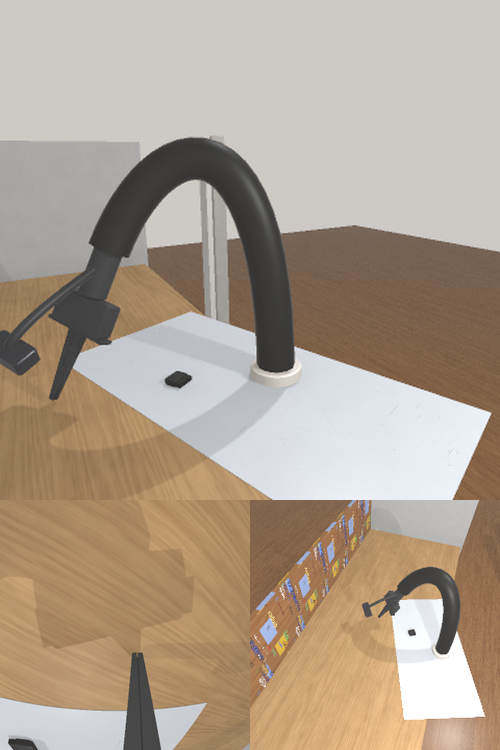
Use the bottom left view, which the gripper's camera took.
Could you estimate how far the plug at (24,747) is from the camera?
Approximately 14.2 cm.
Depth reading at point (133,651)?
It's 14.0 cm away.
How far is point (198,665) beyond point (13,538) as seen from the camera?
Close to 8.0 cm.
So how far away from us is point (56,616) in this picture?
Its depth is about 11.4 cm.
